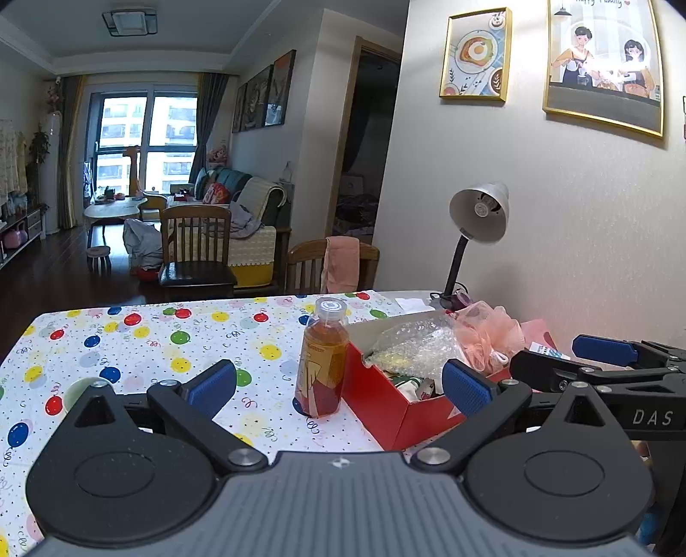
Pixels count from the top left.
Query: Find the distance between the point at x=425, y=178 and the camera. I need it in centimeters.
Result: approximately 117.3 cm
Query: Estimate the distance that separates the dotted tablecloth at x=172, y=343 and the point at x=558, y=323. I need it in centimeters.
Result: approximately 97.8 cm
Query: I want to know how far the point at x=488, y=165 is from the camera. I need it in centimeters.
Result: approximately 92.0 cm
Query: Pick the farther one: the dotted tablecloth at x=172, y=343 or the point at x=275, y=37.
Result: the point at x=275, y=37
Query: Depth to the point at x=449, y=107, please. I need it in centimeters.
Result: approximately 101.2 cm
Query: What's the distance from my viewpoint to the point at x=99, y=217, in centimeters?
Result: approximately 249.4 cm
